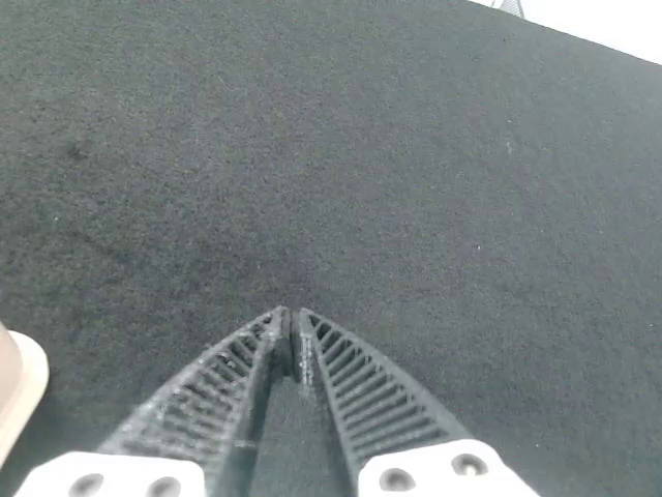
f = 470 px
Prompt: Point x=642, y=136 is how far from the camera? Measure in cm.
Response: Somewhere near 29.6cm.

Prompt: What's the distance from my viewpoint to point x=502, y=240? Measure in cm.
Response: About 22.5cm.

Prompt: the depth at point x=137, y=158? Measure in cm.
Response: Somewhere near 20.7cm.

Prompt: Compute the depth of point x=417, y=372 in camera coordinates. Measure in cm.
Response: Roughly 18.5cm from the viewpoint.

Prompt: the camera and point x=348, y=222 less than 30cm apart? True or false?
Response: True.

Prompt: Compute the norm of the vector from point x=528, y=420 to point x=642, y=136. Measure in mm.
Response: I'd say 214mm.

